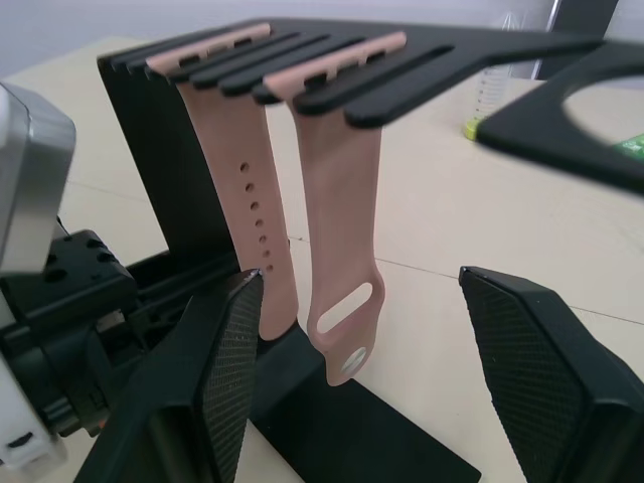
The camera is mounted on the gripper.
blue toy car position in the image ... Blue toy car not visible
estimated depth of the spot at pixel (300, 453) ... 19.2 centimetres
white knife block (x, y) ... Not found
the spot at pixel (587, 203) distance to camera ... 33.3 centimetres
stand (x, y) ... (352, 85)
